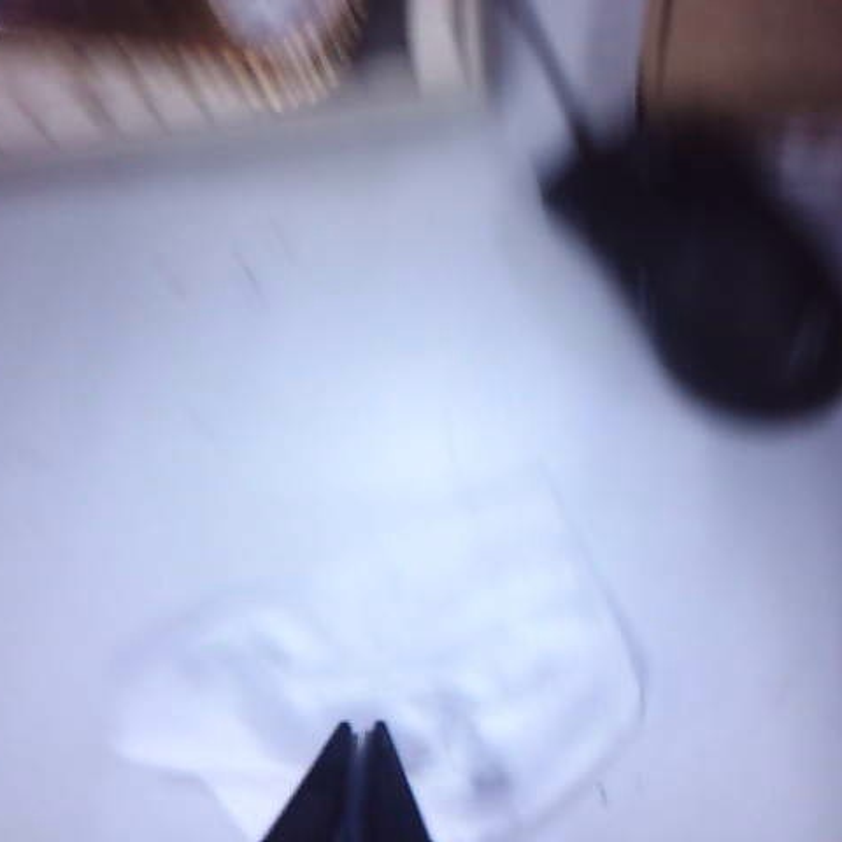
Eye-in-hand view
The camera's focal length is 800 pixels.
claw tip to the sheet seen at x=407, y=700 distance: 16.2 cm
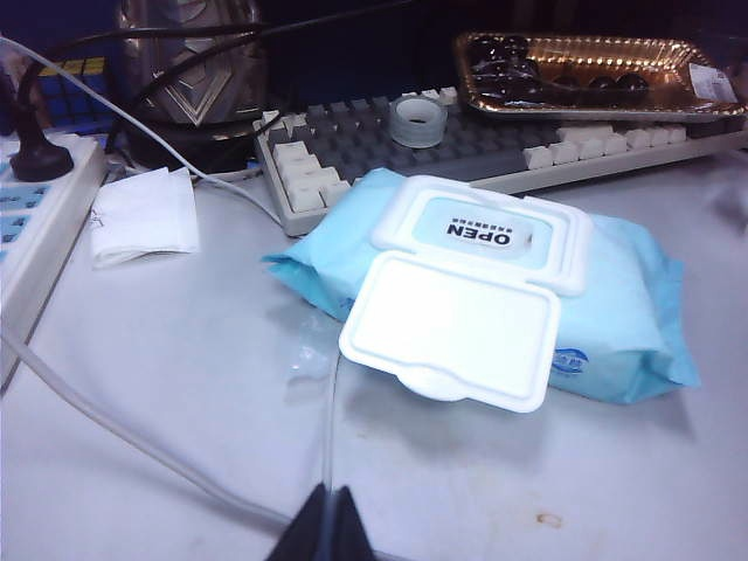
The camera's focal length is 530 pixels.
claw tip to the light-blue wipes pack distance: 16.0 cm
